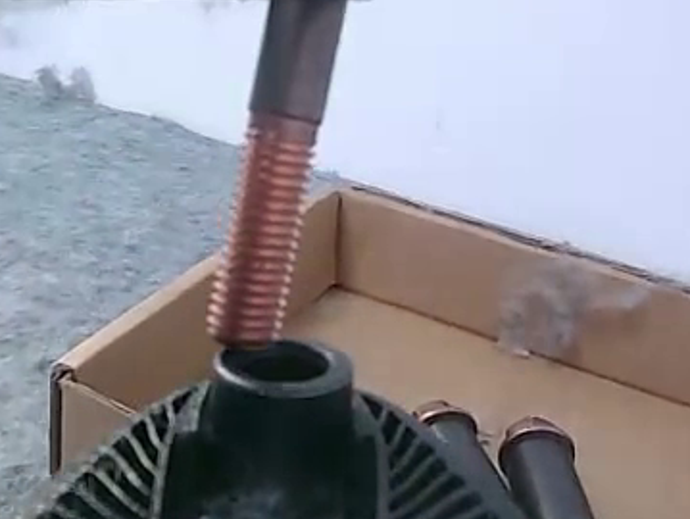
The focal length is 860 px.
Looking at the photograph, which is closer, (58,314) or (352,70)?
(58,314)

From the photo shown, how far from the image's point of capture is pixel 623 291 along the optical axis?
0.936 feet

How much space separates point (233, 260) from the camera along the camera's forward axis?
4.37 inches

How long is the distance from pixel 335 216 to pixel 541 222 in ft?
0.46

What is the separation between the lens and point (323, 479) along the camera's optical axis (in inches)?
4.38

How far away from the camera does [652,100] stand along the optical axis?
0.38 metres

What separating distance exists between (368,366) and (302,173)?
185 mm

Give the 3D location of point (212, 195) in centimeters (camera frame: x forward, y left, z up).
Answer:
(40.0, 6.2, 3.0)

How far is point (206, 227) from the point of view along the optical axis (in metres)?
0.37

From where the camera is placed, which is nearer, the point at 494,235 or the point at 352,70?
the point at 494,235

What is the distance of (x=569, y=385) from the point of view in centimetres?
29.4

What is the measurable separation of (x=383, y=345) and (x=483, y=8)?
0.18 metres

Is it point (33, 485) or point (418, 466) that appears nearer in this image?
point (418, 466)

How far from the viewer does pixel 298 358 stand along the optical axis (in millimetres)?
117

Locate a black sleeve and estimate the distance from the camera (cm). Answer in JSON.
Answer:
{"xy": [273, 487], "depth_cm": 10.9}

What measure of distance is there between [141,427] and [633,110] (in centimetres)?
32.4

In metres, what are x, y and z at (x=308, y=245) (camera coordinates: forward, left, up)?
(0.308, 0.013, 0.005)

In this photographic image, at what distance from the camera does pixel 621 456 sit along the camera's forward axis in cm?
26.4
